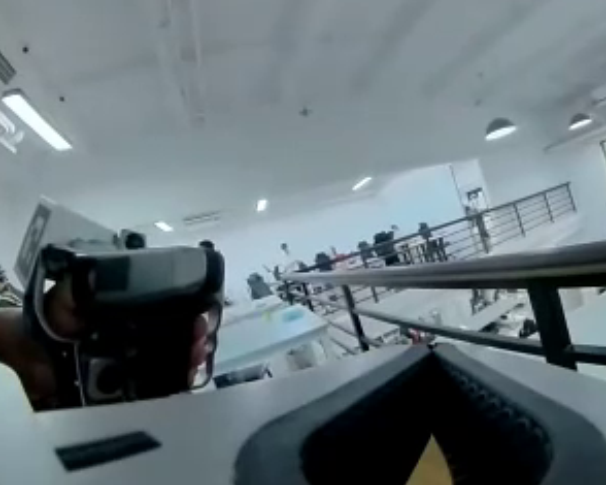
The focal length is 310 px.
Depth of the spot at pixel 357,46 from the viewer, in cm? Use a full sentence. The range from the camera to the spot at pixel 357,46 is 365.5 cm.
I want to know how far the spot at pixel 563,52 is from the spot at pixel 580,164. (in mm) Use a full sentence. As the crow flies, the spot at pixel 563,52 to the spot at pixel 580,164 is 2565 mm.
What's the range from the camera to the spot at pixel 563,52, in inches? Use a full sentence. The camera sees the spot at pixel 563,52 at a depth of 130.7 in.
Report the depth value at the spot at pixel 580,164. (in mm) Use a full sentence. The camera sees the spot at pixel 580,164 at a depth of 4546 mm.
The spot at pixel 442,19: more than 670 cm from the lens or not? nope
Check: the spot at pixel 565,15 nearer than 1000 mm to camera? nope
